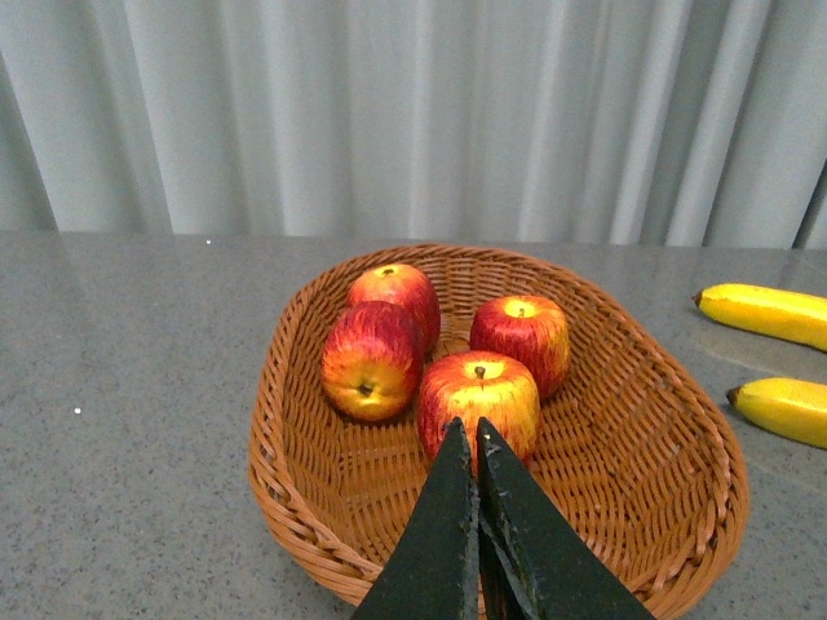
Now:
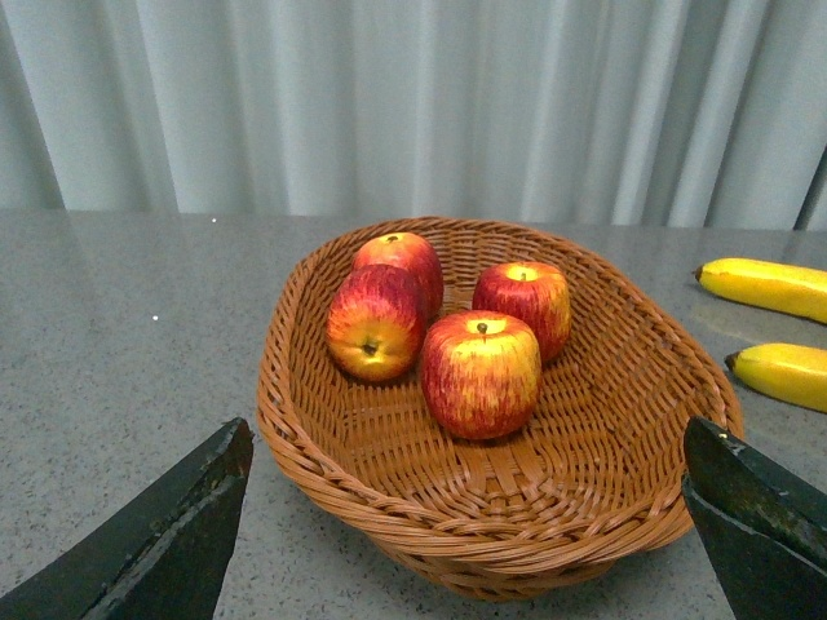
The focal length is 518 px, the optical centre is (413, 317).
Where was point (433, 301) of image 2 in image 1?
[430, 334]
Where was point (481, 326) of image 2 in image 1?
[478, 369]
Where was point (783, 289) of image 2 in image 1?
[784, 316]
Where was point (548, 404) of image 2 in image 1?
[547, 444]
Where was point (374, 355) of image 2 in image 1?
[369, 396]
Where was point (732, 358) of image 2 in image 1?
[733, 393]
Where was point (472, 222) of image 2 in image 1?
[469, 250]
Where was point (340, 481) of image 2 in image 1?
[334, 550]
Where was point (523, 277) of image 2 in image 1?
[522, 312]
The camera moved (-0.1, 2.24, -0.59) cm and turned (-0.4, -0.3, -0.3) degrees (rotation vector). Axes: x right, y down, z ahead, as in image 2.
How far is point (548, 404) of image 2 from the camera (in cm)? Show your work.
Match in image 1: (547, 444)
Lens distortion: small
Without the rotation = (547, 444) rotated by (0.4, 0.3, 0.3) degrees = (549, 441)
Parallax in y = 441 - 404 = 37 px
Pixels from centre = 441 - 317 = 124 px
Depth = (focal length · move down - pixels from centre · move ahead) / parallax = (518 · 2.24 - 124 · (-0.59)) / 37 = (1160.32 - (-73.16)) / 37 = 1233.48 / 37 = 33.3 cm
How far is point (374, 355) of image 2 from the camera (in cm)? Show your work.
Match in image 1: (369, 396)
Lens distortion: small
Without the rotation = (369, 396) rotated by (0.4, 0.3, 0.3) degrees = (371, 392)
Parallax in y = 392 - 355 = 37 px
Pixels from centre = 392 - 317 = 75 px
Depth = (focal length · move down - pixels from centre · move ahead) / parallax = (518 · 2.24 - 75 · (-0.59)) / 37 = (1160.32 - (-44.25)) / 37 = 1204.57 / 37 = 32.6 cm
